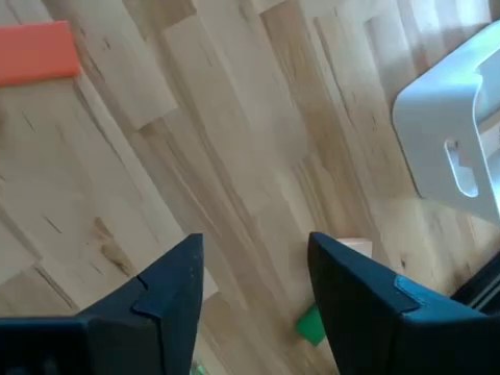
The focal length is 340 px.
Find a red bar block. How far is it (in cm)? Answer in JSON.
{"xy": [15, 52], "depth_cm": 19.0}
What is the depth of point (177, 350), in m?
0.072
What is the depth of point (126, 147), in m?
0.235
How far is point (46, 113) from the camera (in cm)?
21.3
